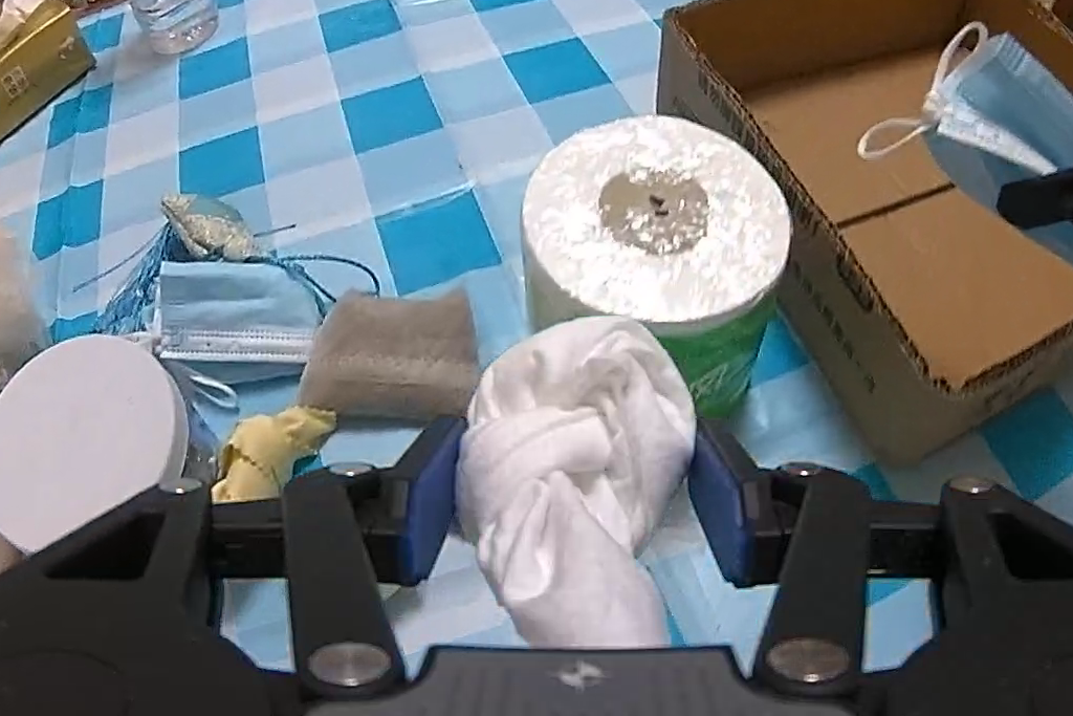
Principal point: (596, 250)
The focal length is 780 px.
xyz of the blue face mask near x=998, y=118 relative to the camera, in cm, axes x right, y down, z forward. Answer: (14.1, -4.4, 23.5)
camera frame is x right, y down, z forward. where is the grey pouch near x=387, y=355, in cm? Answer: (-8.4, 4.7, 33.1)
